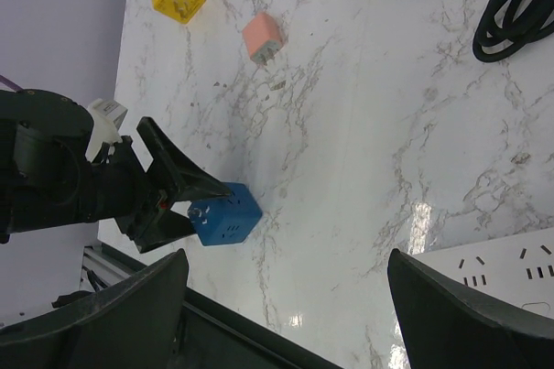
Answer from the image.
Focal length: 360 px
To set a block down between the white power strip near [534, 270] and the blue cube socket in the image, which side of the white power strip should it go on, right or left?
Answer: left
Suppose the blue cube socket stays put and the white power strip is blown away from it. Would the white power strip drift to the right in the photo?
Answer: yes
